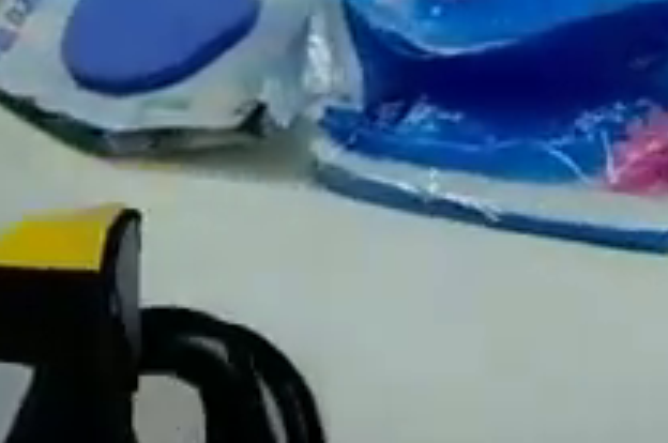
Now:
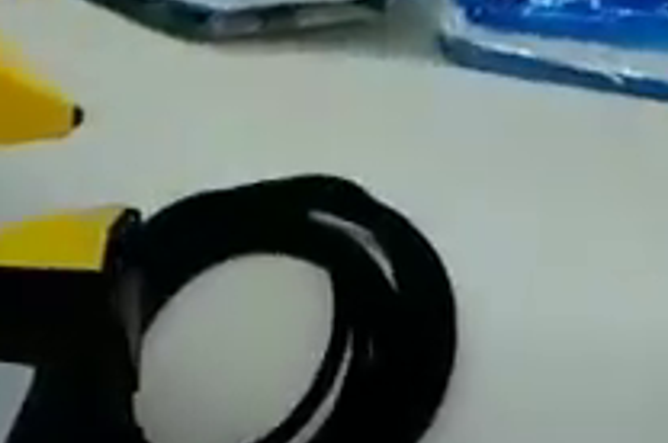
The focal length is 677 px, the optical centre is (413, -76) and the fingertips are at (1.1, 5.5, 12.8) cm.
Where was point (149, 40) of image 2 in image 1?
[51, 150]
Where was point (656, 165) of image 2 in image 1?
[531, 297]
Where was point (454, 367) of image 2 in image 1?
out of view
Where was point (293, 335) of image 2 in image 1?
out of view
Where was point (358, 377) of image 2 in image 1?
out of view
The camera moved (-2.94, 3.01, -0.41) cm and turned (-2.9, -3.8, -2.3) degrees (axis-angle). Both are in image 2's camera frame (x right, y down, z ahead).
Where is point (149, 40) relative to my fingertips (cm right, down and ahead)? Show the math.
In image 1: (51, 150)
Lens distortion: too large to triangulate
Depth ~ 26.5 cm
Right of the camera ~ -11.0 cm
Down from the camera ~ 4.9 cm
Offset = (right, down, depth) - fingertips = (-11.0, 4.9, 26.5) - (1.1, 5.5, 12.8) = (-12.1, -0.6, 13.7) cm
Between the fingers? no
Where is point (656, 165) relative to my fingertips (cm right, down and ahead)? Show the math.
In image 1: (531, 297)
Lens distortion: too large to triangulate
Depth ~ 16.7 cm
Right of the camera ~ 6.6 cm
Down from the camera ~ 6.6 cm
Offset = (right, down, depth) - fingertips = (6.6, 6.6, 16.7) - (1.1, 5.5, 12.8) = (5.5, 1.1, 3.9) cm
Between the fingers? no
